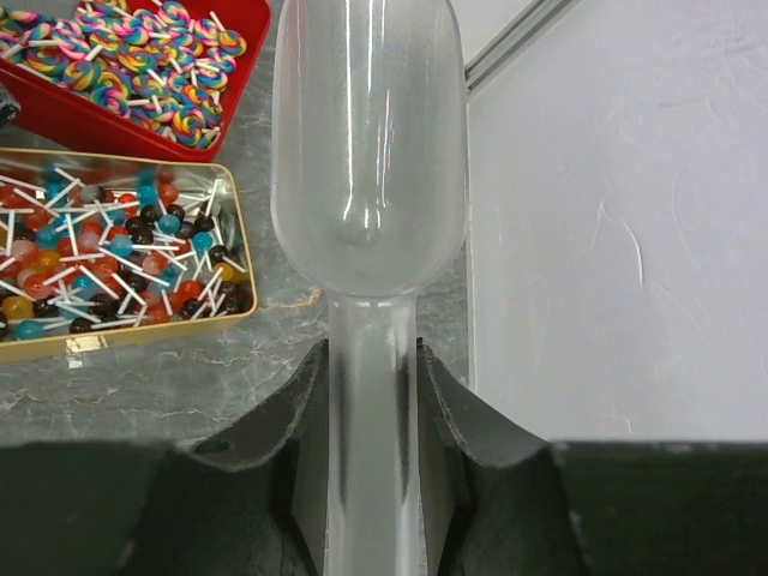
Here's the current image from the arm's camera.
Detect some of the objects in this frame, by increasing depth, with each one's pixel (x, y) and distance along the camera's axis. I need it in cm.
- red plastic bin: [69, 119]; 30.3 cm
- gold rectangular tray: [111, 172]; 31.9 cm
- rainbow swirl lollipop: [79, 75]; 32.2 cm
- rainbow swirl lollipop: [49, 61]; 32.4 cm
- rainbow swirl lollipop: [111, 99]; 32.8 cm
- rainbow swirl lollipop: [73, 46]; 33.0 cm
- rainbow swirl lollipop: [144, 85]; 34.7 cm
- rainbow swirl lollipop: [109, 43]; 34.9 cm
- rainbow swirl lollipop: [135, 59]; 35.0 cm
- rainbow swirl lollipop: [90, 23]; 35.3 cm
- rainbow swirl lollipop: [186, 125]; 36.0 cm
- rainbow swirl lollipop: [130, 30]; 36.2 cm
- rainbow swirl lollipop: [213, 113]; 38.3 cm
- rainbow swirl lollipop: [210, 79]; 39.4 cm
- rainbow swirl lollipop: [205, 30]; 41.6 cm
- rainbow swirl lollipop: [231, 42]; 42.1 cm
- white translucent plastic panel: [619, 166]; 44.3 cm

